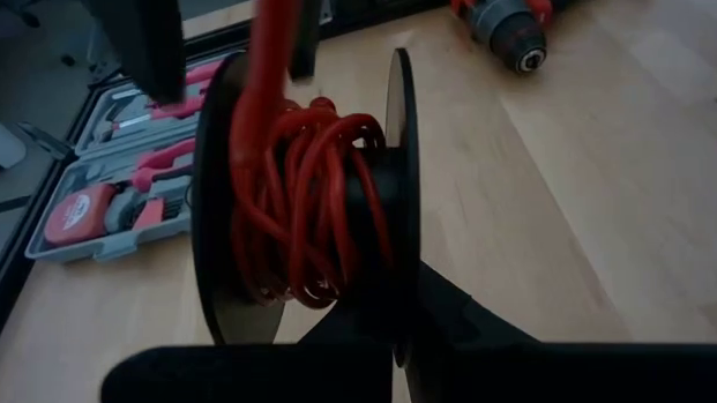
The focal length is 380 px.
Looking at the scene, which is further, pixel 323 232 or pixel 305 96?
pixel 305 96

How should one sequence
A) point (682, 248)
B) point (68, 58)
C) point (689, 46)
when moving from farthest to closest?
point (68, 58)
point (689, 46)
point (682, 248)

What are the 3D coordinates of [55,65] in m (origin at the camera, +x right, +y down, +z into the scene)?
(-2.099, -0.946, 2.607)

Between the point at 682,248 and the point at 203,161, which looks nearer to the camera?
the point at 203,161

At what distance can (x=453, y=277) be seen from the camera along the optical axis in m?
0.26

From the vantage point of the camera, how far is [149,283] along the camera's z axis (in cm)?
31.9

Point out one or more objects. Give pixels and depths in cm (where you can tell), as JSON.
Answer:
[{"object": "red cord", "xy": [310, 207]}, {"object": "black spool", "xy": [229, 213], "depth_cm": 9.3}]

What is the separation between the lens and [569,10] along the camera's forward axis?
1.326ft

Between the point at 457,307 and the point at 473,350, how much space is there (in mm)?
17

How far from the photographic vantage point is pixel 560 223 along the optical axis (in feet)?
0.86

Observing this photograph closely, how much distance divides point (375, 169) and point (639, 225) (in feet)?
0.80

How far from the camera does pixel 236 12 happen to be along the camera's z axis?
0.58 metres

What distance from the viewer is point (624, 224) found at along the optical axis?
9.93 inches

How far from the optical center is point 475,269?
0.26m

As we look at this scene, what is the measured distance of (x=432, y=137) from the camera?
0.34 meters

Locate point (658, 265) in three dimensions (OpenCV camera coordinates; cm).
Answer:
(19.1, 4.0, 23.2)

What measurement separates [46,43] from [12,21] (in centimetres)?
63.9

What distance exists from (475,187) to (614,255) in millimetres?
106
